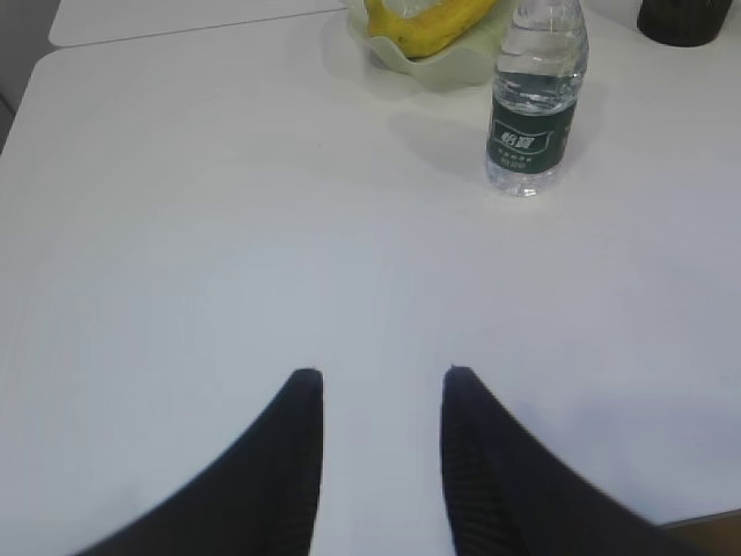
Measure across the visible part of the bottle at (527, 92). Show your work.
Real span: about 5.7 cm
Opposite edges: (493, 83), (574, 105)
Span in the image = sqrt((574 - 493)^2 + (105 - 83)^2) = 84 px
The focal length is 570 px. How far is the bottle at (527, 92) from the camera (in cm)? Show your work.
Depth = focal length * real span / span in the image = 570 * 5.7 / 84 = 38.7 cm
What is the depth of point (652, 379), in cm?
35.2
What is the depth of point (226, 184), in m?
0.49
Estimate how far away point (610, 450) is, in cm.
32.9
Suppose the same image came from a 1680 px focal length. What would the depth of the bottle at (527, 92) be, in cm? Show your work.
Depth = focal length * real span / span in the image = 1680 * 5.7 / 84 = 114.0 cm
